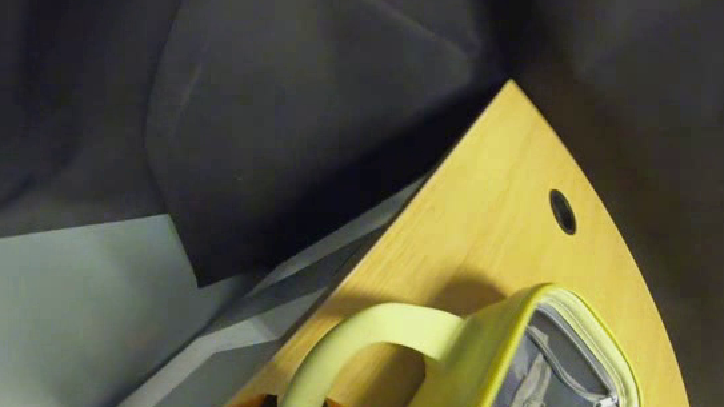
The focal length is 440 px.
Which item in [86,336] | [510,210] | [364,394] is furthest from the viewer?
[86,336]

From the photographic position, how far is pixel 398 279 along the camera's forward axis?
0.24 m

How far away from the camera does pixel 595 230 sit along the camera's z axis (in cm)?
45.8

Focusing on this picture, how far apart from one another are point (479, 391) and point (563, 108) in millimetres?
410

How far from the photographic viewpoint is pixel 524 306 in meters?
0.20

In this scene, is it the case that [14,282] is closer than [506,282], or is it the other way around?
[506,282]

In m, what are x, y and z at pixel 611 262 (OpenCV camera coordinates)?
(0.313, 0.074, 0.461)

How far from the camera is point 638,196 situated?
0.46m

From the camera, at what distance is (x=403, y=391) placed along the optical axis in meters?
0.20

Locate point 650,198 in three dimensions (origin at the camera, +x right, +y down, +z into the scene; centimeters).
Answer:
(36.2, -1.5, 44.5)

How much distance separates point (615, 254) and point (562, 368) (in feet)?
0.95

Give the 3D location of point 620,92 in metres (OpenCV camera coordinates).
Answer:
(0.286, -0.140, 0.391)

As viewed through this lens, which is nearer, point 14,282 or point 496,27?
point 496,27

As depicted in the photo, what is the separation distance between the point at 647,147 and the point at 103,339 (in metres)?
0.93

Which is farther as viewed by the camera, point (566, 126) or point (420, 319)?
point (566, 126)

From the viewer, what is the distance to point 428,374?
7.87 inches

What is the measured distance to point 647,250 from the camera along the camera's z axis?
1.596ft

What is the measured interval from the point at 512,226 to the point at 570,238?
11.3cm

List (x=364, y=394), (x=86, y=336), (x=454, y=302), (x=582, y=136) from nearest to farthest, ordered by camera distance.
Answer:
(x=364, y=394), (x=454, y=302), (x=582, y=136), (x=86, y=336)

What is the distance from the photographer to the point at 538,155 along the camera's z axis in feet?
1.40

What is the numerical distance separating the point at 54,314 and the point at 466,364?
77.1 centimetres

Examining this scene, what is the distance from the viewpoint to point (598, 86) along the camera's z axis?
1.326ft

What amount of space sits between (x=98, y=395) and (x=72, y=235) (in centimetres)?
36.2
